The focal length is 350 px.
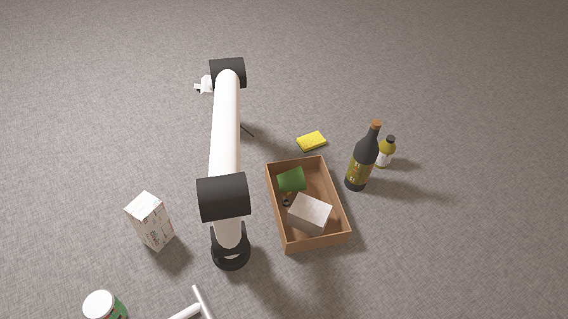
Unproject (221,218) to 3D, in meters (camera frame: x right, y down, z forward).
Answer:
(-0.121, 0.113, 0.675)

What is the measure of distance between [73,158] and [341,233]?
960 millimetres

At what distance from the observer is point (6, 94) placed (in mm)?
1418

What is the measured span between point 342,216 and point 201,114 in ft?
2.303

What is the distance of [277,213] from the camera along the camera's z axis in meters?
1.061

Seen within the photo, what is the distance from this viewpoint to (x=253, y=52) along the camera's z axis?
1.701m

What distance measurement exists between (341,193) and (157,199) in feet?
1.973

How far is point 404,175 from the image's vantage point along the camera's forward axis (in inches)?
50.05

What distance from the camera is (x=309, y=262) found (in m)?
1.039

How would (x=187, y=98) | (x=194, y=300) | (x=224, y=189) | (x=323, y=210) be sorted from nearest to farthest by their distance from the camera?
(x=224, y=189), (x=194, y=300), (x=323, y=210), (x=187, y=98)

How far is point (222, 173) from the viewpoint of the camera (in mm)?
695

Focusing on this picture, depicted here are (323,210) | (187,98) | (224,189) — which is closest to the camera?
(224,189)

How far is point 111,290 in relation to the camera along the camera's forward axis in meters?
0.957

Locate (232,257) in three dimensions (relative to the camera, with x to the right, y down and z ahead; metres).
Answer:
(-0.147, 0.280, 0.994)

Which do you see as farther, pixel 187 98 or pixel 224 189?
pixel 187 98

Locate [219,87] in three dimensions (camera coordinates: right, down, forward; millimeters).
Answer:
(-168, -189, 910)

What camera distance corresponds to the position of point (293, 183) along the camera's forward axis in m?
1.121

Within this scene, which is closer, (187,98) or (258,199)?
(258,199)

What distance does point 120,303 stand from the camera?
88.7cm

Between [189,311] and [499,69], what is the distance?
1761 millimetres

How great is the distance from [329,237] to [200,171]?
51.0 cm

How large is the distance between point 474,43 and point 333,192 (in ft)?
4.388
